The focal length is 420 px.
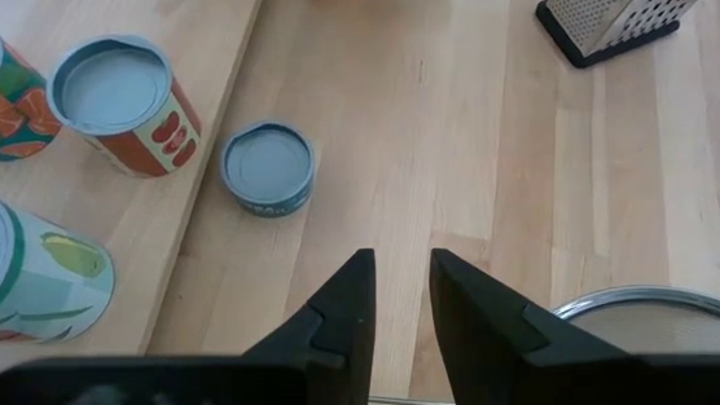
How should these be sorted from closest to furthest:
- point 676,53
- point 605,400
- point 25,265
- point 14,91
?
point 605,400, point 25,265, point 14,91, point 676,53

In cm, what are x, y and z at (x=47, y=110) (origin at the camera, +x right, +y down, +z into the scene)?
(-19.7, -5.8, 26.3)

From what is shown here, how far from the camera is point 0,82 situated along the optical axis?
229mm

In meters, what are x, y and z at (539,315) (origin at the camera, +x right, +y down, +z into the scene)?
(0.030, 0.019, 0.069)

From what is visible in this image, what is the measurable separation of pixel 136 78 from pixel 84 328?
0.467 ft

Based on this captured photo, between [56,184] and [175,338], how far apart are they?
124mm

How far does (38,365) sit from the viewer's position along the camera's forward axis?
0.108ft

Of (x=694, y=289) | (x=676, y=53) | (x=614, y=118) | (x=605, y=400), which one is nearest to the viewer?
(x=605, y=400)

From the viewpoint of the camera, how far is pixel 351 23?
37.8 centimetres

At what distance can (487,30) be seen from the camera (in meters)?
0.386

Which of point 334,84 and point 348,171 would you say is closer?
point 348,171

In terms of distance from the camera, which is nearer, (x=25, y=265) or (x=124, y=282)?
(x=25, y=265)

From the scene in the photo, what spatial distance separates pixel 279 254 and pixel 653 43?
400 mm

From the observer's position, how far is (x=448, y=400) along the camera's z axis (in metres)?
0.275

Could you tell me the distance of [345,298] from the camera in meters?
0.076

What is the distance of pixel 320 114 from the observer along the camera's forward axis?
0.344m

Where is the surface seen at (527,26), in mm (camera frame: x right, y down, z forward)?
(158, -166, 391)

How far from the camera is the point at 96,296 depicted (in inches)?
8.95

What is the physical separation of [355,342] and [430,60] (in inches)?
13.54

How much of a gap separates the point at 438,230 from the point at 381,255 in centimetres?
4.8

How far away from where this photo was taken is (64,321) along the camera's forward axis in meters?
0.210

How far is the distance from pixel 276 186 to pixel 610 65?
0.325 meters

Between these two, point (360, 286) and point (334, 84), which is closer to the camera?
point (360, 286)
